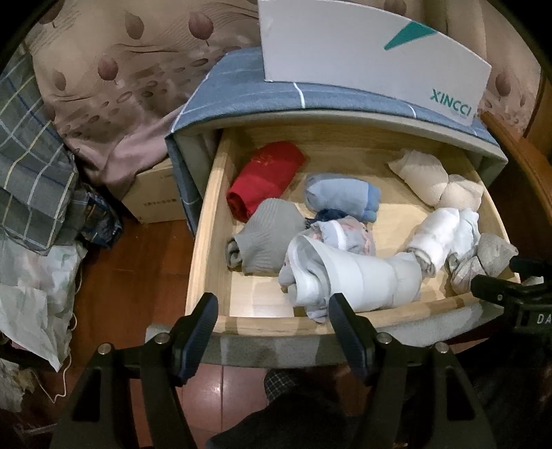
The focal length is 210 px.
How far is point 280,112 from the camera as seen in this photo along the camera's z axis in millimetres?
170

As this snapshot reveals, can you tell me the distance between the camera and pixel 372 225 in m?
0.264

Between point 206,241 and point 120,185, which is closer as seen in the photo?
point 206,241

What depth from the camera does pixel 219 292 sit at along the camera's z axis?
199 millimetres

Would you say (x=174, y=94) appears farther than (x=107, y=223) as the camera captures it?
No

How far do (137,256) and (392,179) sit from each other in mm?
756

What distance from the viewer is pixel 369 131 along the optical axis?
0.291 m

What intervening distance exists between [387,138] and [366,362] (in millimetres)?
357

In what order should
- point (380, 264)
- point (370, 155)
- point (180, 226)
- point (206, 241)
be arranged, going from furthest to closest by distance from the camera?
point (180, 226)
point (370, 155)
point (206, 241)
point (380, 264)

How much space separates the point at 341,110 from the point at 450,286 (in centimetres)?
26.4

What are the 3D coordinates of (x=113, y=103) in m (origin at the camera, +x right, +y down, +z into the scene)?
(-0.453, -0.383, 0.382)

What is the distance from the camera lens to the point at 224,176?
0.755ft

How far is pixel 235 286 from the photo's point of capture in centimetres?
23.6

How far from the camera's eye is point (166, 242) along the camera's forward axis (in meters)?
0.644

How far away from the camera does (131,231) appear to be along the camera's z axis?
26.74 inches

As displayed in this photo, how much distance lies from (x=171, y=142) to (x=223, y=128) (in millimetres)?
107

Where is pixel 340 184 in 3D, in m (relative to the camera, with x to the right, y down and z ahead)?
(0.082, -0.065, 0.243)
